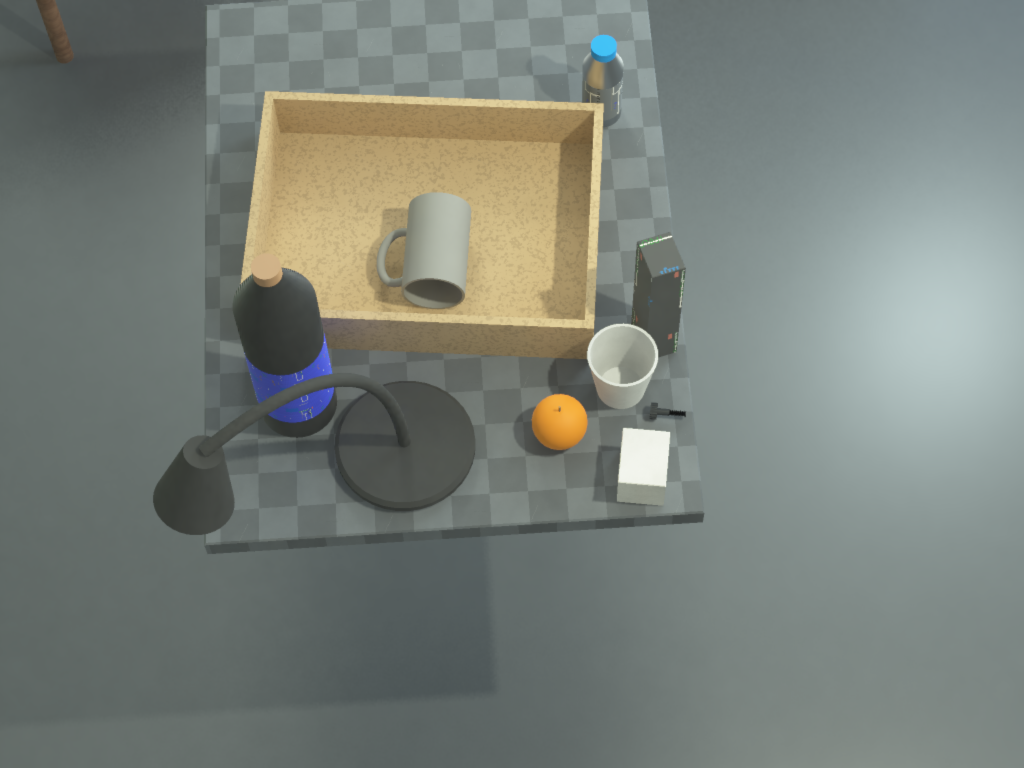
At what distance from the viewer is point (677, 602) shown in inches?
117.93

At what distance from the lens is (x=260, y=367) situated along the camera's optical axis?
226.8cm

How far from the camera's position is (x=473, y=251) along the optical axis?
2.513 metres

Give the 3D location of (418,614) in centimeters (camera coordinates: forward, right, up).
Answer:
(299.4, -13.1, -32.2)

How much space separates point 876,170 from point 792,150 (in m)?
0.133

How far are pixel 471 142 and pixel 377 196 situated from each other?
0.134 m

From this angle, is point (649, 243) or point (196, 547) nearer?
point (649, 243)

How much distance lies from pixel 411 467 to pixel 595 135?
45.3 cm

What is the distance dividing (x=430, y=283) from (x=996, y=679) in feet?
3.359

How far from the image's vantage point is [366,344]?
96.36 inches

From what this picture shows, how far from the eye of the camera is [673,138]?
3.341 meters

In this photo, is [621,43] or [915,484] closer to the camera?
[621,43]

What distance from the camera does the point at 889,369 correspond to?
315.3 cm

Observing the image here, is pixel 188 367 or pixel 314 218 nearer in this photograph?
pixel 314 218

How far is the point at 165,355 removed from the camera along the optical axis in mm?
3184

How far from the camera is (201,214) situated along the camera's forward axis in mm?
3293

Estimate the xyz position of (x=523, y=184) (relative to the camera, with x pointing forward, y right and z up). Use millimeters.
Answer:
(2553, 14, 238)
